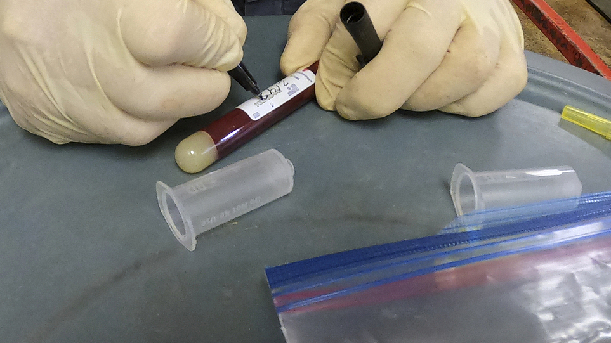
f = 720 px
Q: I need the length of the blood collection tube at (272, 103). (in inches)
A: 3.8in.
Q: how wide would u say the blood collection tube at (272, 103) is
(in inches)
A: 0.5in.
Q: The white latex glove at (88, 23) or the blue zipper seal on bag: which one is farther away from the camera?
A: The white latex glove.
